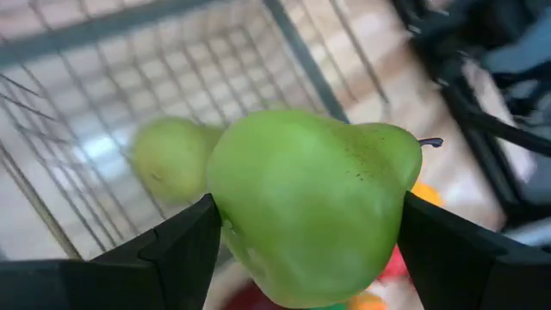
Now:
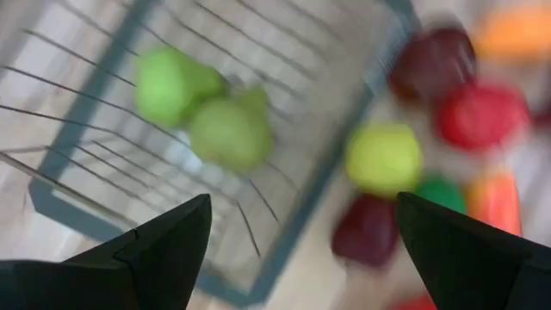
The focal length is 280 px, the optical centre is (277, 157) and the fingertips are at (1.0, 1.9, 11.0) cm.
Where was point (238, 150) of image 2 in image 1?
[183, 173]
